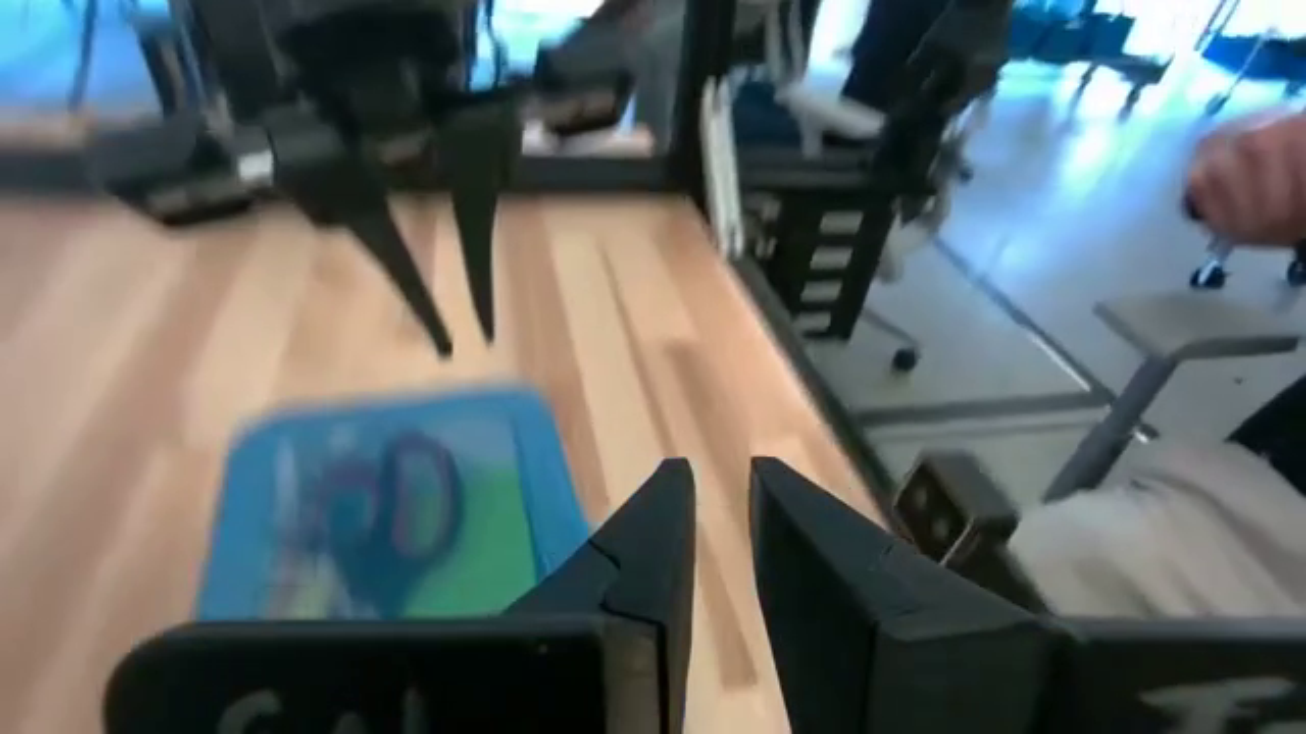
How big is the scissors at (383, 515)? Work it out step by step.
Actual size ≈ 8.0 cm
Edges: (339, 570), (441, 445)
Apparent size = √((441 - 339)² + (570 - 445)²) = 161 px
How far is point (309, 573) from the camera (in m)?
0.29
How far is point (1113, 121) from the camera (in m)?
4.54
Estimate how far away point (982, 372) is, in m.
2.04
